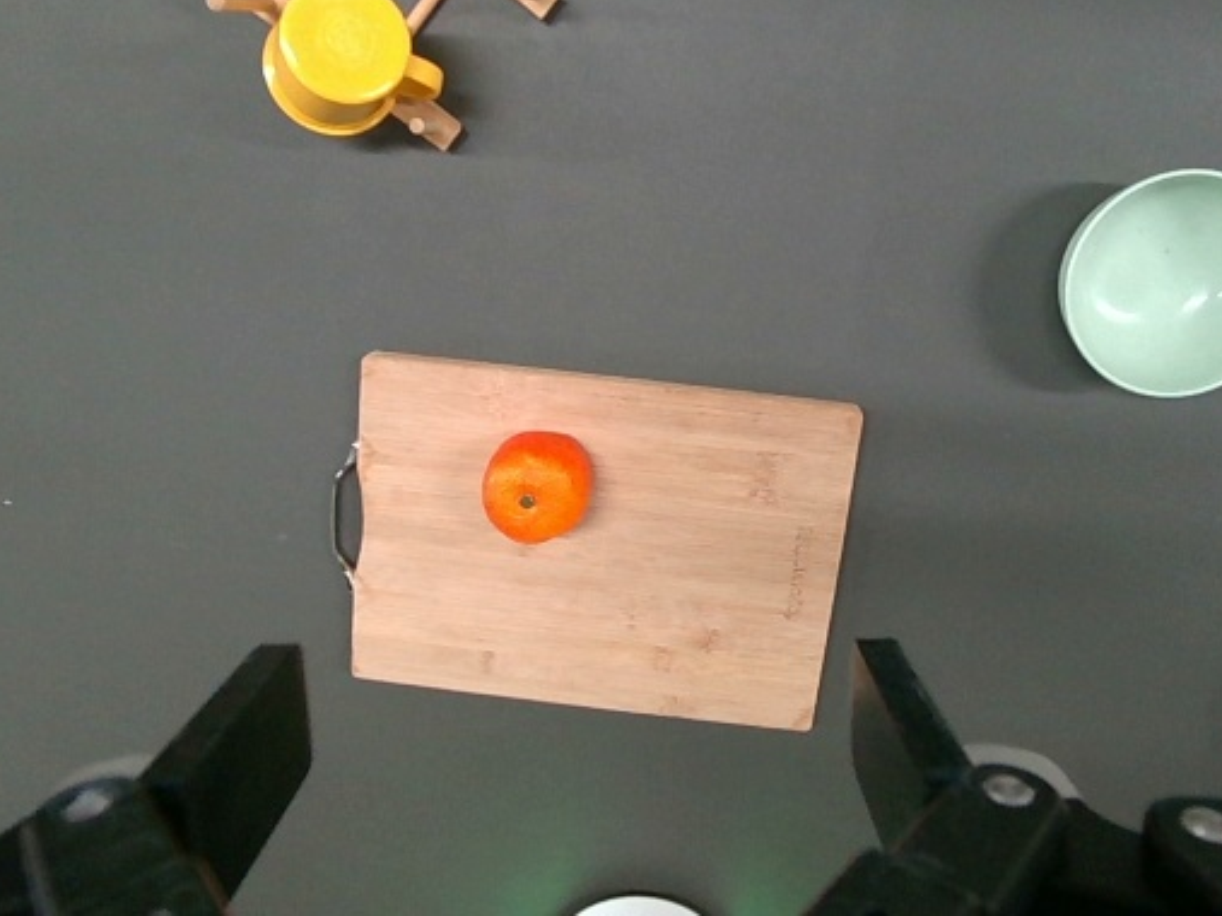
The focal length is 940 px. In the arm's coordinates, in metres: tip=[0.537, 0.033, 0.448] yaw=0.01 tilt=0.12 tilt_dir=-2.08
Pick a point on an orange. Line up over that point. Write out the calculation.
Orange: at (541, 488)
Going straight down, the gripper lands at: (665, 310)
Offset right in the picture ≈ -0.075 m
Offset up in the picture ≈ -0.097 m
Picture right, in the arm's axes = (cos(yaw), sin(yaw)) = (cos(0.01), sin(0.01)) = (1.000, 0.010)
Picture up, in the arm's axes = (-sin(yaw), cos(yaw)) = (-0.010, 1.000)
Move = offset right × picture right + offset up × picture up = -0.075 × (1.000, 0.010) + (-0.097) × (-0.010, 1.000) = (-0.074, -0.098) m
New position = tip + move = (0.537, 0.033) + (-0.074, -0.098) = (0.463, -0.065) m
Length of the move = √((-0.074)² + (-0.098)²) = 0.123 m
Lined up to begin with (within 0.02 m)? 0.123 ≥ 0.02, so no
